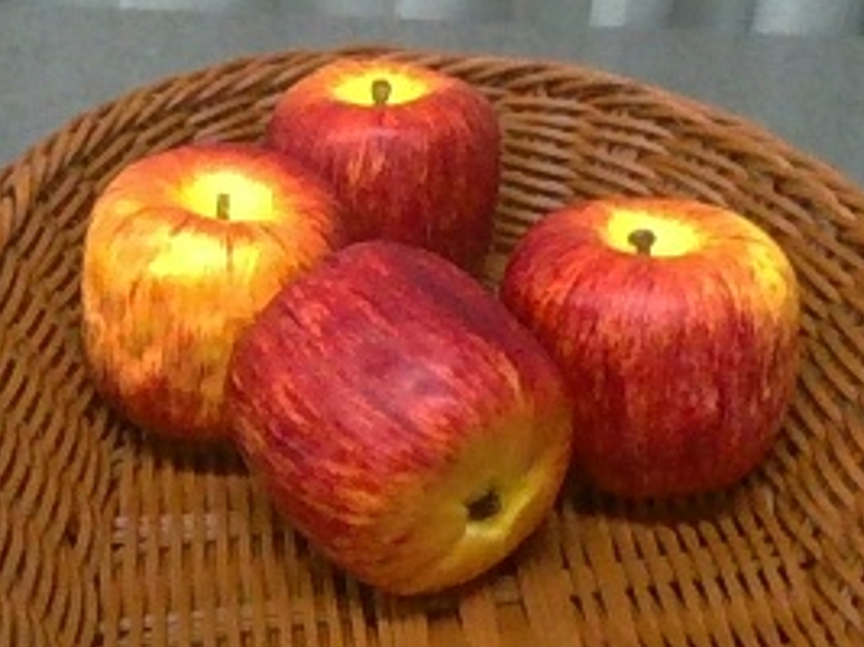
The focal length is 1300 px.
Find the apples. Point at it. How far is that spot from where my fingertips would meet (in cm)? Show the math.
Where the fingertips would meet: at (412, 524), depth ~ 10.2 cm
Apples: at (396, 412), depth ~ 25.4 cm
Ahead = object depth - fingertip depth = 25.4 - 10.2 = 15.2 cm
Right of the fingertips ~ 1.0 cm
Down from the fingertips ~ 1.0 cm
Straight-line distance = sqrt(ahead**2 + right**2 + down**2) = sqrt(15.2**2 + 1.0**2 + 1.0**2) = 15.3 cm
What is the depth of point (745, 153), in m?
0.37
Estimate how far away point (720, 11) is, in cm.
67.8
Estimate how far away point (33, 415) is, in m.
0.30
